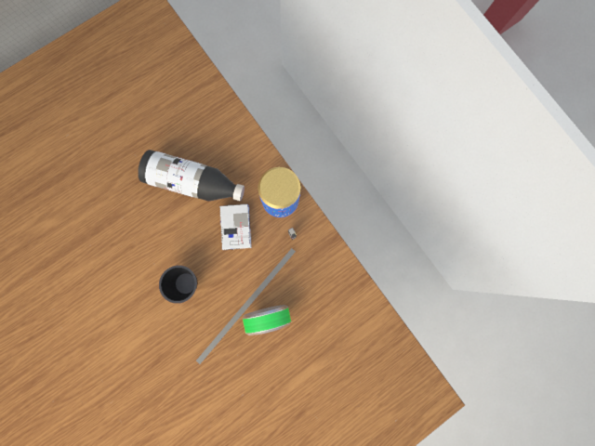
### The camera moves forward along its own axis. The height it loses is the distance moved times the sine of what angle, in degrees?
82°

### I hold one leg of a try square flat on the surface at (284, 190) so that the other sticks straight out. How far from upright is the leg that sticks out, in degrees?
0°

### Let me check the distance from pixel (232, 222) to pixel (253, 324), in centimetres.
20.0 cm

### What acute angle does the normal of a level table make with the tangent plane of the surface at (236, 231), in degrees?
90°

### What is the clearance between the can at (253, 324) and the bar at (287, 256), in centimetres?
1.4 cm

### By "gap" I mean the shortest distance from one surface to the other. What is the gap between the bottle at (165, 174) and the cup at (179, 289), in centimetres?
13.0 cm

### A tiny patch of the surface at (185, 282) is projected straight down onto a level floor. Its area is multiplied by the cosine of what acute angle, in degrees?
0°

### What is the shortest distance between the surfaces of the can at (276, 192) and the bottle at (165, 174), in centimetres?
3.4 cm

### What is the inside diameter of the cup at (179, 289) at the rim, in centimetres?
6.0 cm

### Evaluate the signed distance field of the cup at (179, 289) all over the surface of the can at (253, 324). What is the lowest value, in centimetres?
9.7 cm

